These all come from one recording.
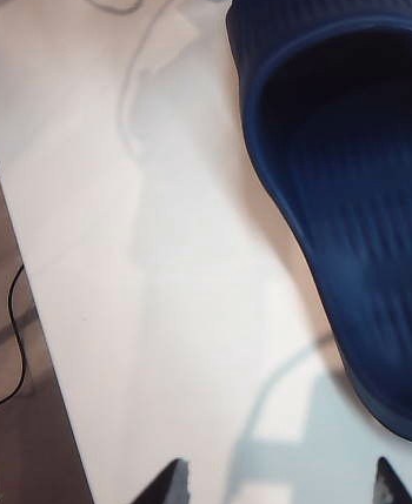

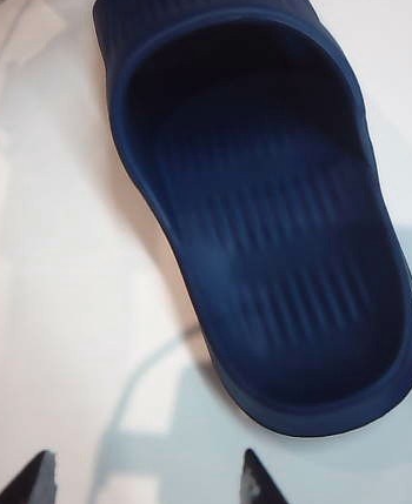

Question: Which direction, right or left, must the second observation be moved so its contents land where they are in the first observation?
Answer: right

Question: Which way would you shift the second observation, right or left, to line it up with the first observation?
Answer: right

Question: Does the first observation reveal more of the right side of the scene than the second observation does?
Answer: no

